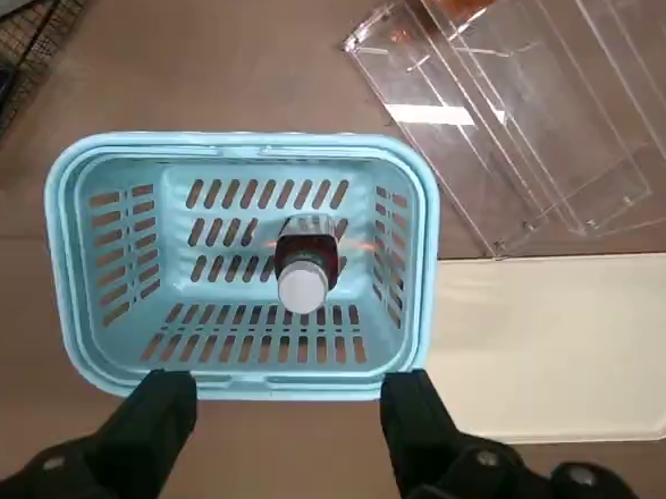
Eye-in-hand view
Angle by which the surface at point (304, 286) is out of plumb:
86°
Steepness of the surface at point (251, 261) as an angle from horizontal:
1°
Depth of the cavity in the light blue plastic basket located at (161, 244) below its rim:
18.1 centimeters
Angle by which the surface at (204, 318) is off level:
88°
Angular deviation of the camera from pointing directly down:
14°
